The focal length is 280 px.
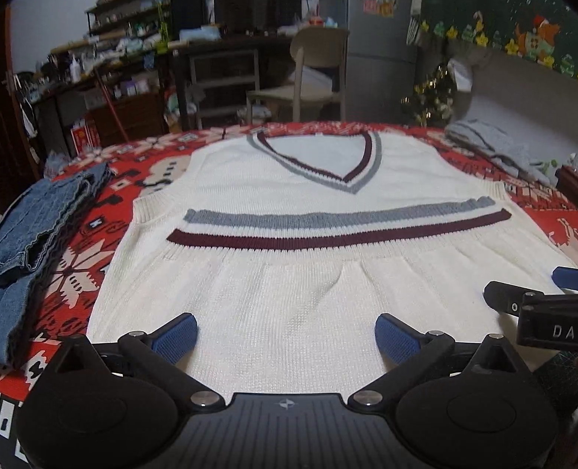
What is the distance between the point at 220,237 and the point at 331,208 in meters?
0.100

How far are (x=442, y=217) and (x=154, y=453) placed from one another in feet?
0.888

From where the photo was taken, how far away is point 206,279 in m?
0.177

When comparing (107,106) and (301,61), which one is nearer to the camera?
(301,61)

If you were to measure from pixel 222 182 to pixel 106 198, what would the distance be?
0.526ft

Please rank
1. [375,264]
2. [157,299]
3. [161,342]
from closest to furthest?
1. [161,342]
2. [157,299]
3. [375,264]

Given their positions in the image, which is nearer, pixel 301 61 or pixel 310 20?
pixel 301 61

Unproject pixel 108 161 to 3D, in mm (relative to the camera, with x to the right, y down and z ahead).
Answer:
(-313, -132, 397)

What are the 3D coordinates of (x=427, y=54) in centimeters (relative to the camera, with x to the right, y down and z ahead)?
(84.4, -112.6, 128.2)

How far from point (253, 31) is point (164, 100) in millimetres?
776

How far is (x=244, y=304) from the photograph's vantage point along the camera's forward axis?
0.161 meters

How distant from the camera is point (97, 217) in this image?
0.851 feet

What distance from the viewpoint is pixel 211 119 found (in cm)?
175.4

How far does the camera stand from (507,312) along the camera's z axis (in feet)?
0.440

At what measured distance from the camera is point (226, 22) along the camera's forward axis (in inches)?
56.78

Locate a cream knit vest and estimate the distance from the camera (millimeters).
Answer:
(299, 291), 170 millimeters

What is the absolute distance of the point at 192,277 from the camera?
178 mm

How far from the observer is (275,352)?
0.451 ft
